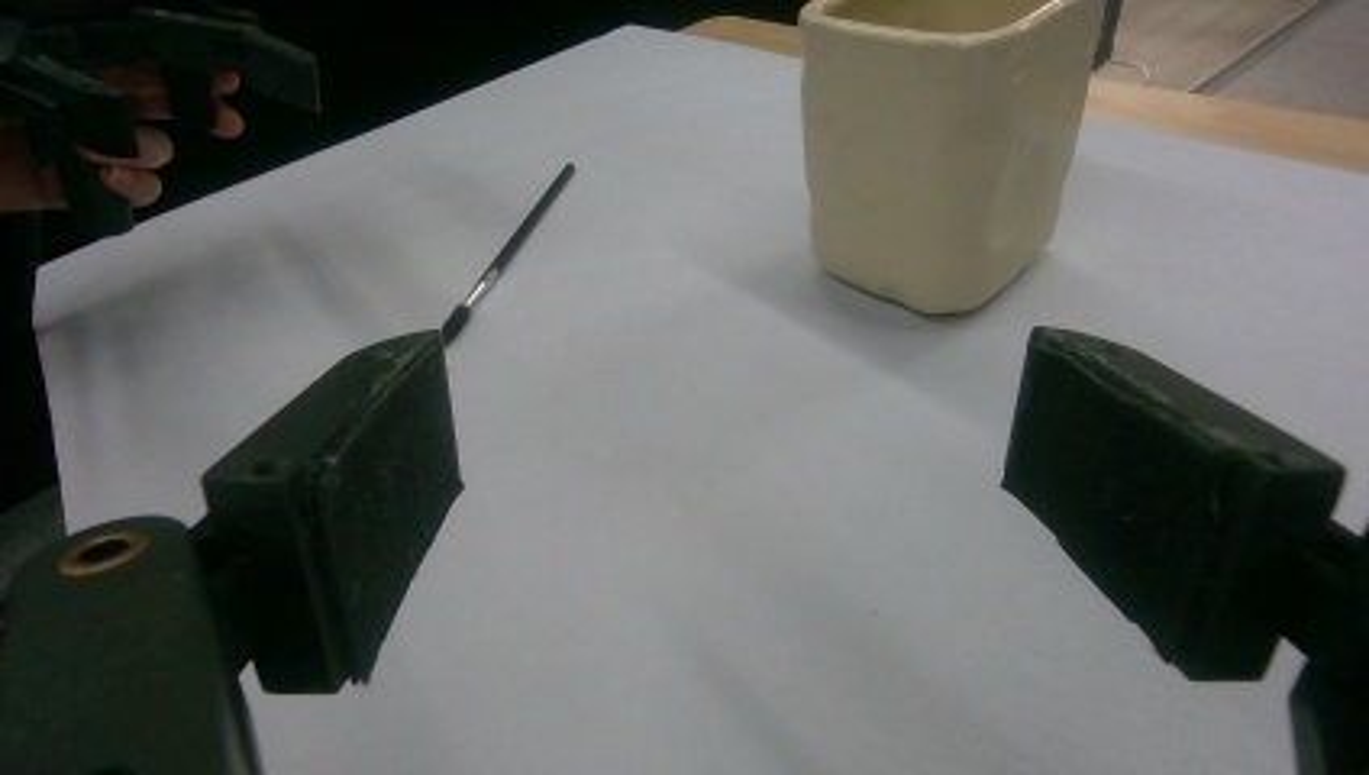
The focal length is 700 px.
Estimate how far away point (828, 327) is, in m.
0.285
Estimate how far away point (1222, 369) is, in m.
0.234
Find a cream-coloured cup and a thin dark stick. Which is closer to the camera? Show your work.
Cream-coloured cup: pixel (944, 79), depth ≈ 21.1 cm
Thin dark stick: pixel (460, 314), depth ≈ 33.0 cm
Compare the depths: 21.1 < 33.0
Closer: cream-coloured cup
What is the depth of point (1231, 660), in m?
0.072
